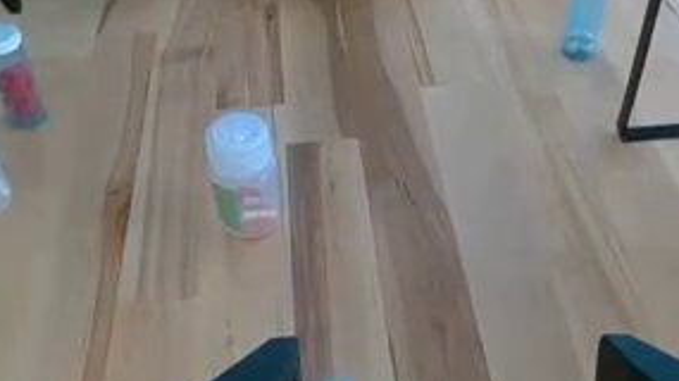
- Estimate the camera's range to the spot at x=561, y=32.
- The spot at x=561, y=32 sits about 545 mm away.
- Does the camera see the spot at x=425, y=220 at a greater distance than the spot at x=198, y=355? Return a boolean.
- True
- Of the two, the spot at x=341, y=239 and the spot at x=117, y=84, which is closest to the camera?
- Pretty sure it's the spot at x=341, y=239.
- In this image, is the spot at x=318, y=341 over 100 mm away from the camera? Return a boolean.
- True
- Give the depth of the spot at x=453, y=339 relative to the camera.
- 362 mm.
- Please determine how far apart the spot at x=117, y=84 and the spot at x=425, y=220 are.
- approx 232 mm
